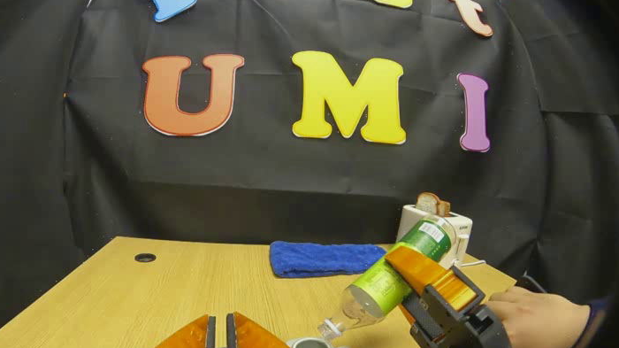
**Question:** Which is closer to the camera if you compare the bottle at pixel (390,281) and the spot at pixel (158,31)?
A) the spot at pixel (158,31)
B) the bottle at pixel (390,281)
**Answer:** B

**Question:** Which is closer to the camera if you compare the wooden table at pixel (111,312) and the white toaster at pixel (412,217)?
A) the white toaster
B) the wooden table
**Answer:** B

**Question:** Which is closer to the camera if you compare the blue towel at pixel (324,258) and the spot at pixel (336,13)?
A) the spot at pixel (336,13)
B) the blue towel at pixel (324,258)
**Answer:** B

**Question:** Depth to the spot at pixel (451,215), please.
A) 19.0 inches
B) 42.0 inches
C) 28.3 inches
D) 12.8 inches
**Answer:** C

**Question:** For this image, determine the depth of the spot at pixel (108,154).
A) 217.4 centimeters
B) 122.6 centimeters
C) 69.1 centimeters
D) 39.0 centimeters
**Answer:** C

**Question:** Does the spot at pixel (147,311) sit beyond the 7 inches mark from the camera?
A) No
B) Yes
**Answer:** B

